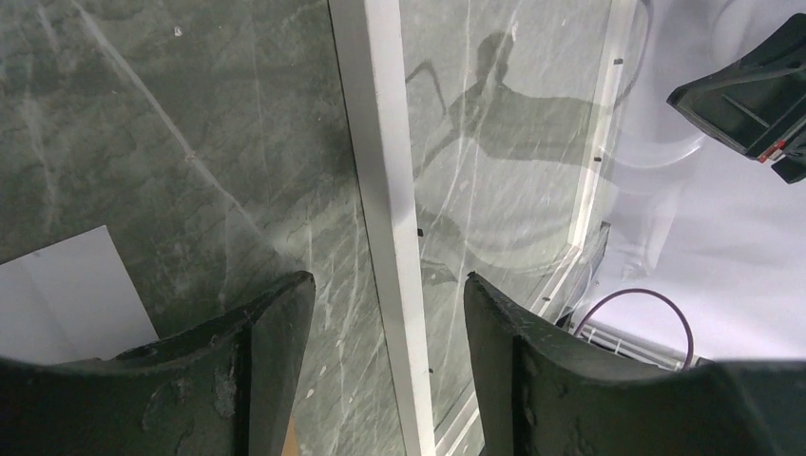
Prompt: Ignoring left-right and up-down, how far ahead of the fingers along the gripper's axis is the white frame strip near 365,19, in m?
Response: about 0.044m

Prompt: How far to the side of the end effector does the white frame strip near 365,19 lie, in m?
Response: left: 0.005m

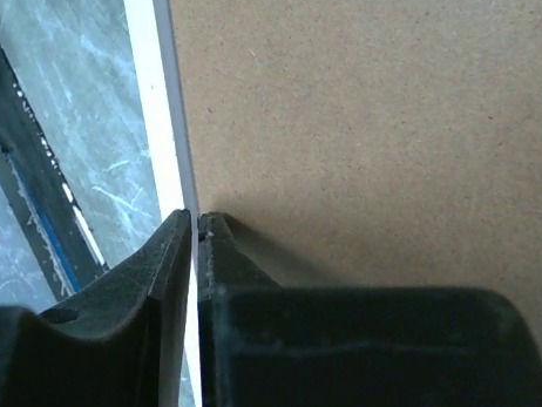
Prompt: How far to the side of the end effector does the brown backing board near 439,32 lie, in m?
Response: right: 0.042m

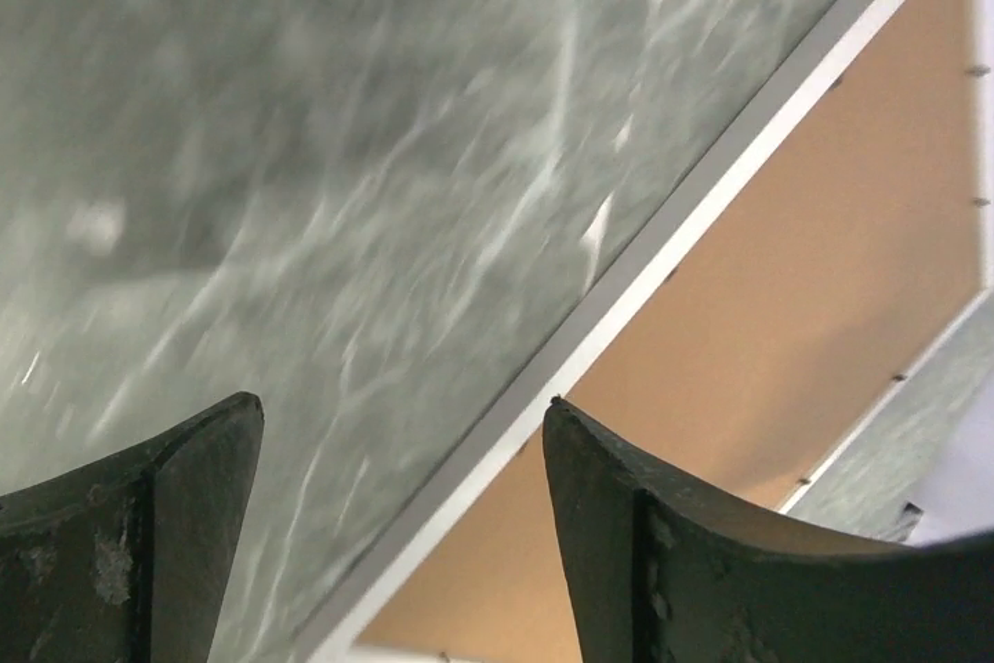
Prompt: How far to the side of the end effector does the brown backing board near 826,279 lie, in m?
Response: right: 0.237m

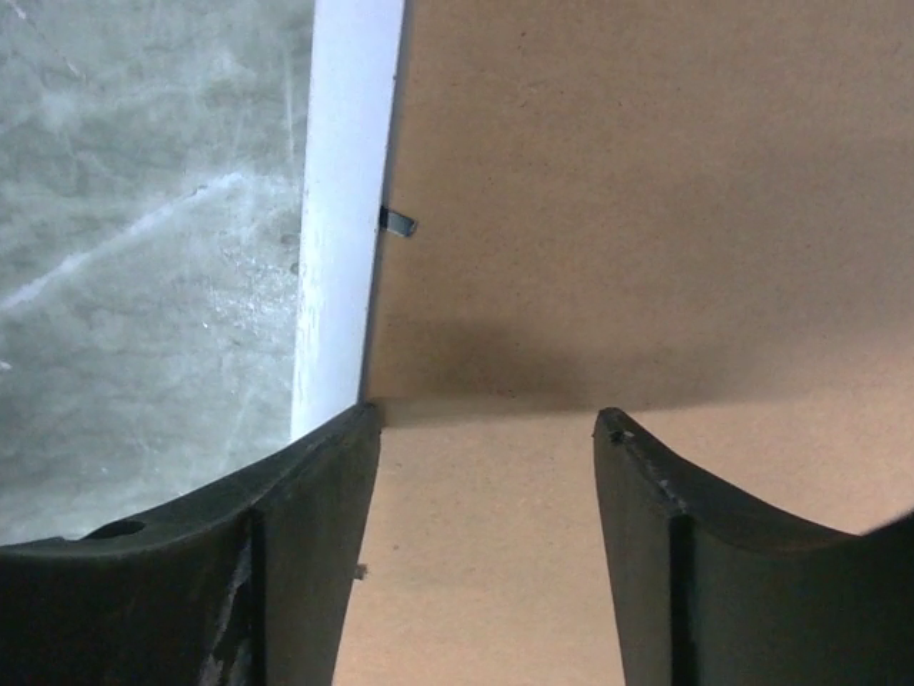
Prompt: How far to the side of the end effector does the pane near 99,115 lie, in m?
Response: left: 0.078m

